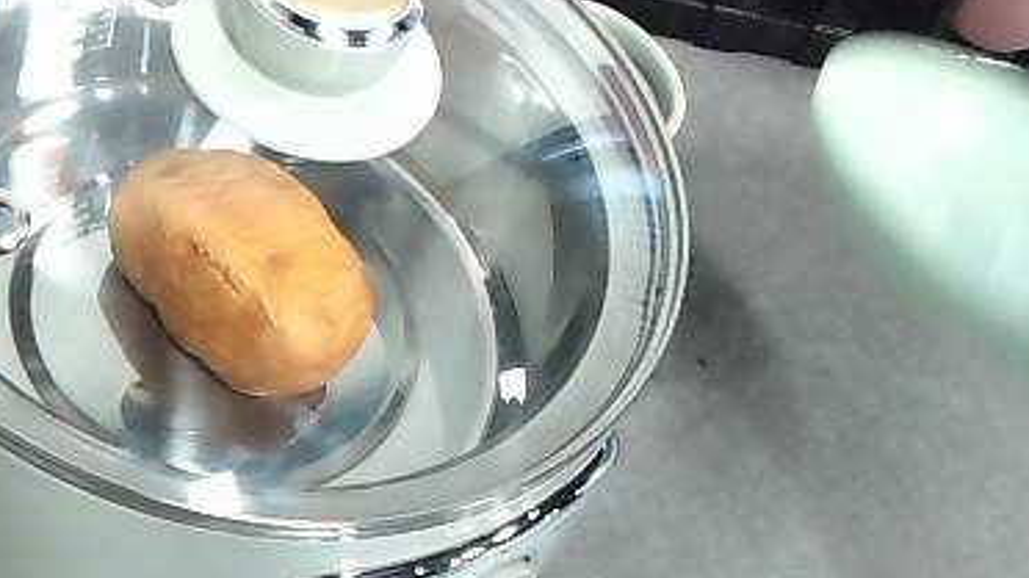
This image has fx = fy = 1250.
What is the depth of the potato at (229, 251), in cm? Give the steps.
Physical span: about 9.0 cm
Endpoints: (141, 163), (342, 364)
Span in the image = sqrt((342 - 141)^2 + (364 - 163)^2) = 284 px
Distance from the camera = focal length * physical span / span in the image = 1250 * 9.0 / 284 = 39.6 cm
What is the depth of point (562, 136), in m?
0.411
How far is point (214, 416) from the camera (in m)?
0.409
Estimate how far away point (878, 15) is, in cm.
67.2
